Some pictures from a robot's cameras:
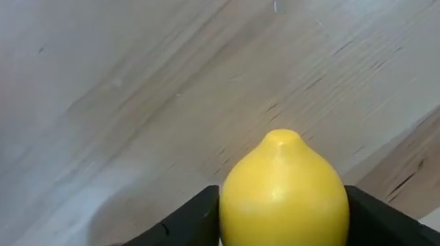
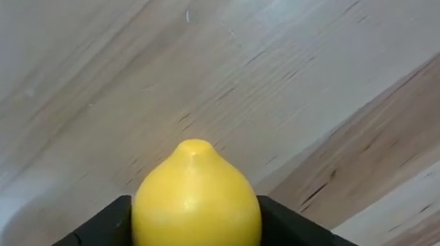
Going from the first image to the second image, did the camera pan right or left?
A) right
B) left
A
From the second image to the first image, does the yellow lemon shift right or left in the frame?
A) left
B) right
B
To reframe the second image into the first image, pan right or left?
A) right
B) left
B
